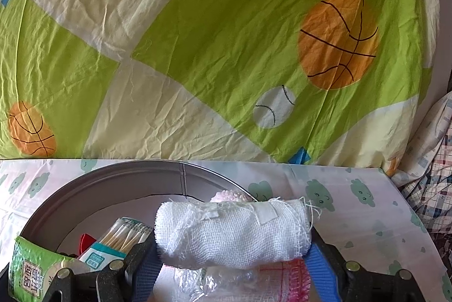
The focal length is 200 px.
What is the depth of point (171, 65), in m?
0.23
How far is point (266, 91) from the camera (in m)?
0.27
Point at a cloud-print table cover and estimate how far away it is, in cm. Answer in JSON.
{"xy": [366, 217], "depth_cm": 25.2}
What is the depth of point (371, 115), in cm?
28.3
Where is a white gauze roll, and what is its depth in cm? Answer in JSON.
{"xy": [239, 235], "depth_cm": 8.9}
